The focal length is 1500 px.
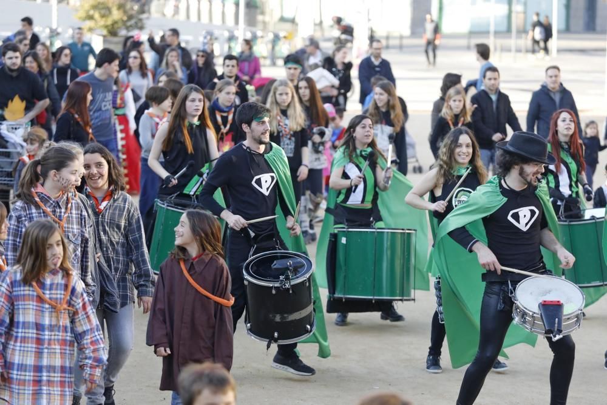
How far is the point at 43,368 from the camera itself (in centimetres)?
708

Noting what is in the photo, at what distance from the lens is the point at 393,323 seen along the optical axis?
487 inches

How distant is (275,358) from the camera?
1038cm

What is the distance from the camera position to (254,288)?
918cm

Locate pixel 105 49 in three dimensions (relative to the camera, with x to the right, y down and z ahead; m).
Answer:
(-2.10, -1.62, 15.89)

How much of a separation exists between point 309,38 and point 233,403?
28.0m

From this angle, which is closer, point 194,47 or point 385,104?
point 385,104

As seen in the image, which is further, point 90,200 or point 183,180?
point 183,180

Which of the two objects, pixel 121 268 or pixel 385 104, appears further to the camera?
pixel 385 104

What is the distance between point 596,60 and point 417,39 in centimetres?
2175

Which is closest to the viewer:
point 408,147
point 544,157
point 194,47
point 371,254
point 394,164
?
point 544,157

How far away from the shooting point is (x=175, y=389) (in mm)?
8085

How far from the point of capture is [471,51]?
64.9 m

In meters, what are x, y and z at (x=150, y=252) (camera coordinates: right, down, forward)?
(-1.16, 0.38, 11.40)

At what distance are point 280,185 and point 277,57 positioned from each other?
44200 millimetres

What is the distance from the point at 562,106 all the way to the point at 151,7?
52.7 metres

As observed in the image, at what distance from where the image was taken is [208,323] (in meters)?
8.08

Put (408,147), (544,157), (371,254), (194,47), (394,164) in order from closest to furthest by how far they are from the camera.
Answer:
(544,157) < (371,254) < (394,164) < (408,147) < (194,47)

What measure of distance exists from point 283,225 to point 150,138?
3889mm

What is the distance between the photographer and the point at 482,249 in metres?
8.36

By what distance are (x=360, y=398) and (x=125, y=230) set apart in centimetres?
202

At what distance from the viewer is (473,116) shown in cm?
1644

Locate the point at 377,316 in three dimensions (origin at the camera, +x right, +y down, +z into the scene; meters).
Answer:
(0.64, 0.97, 12.84)
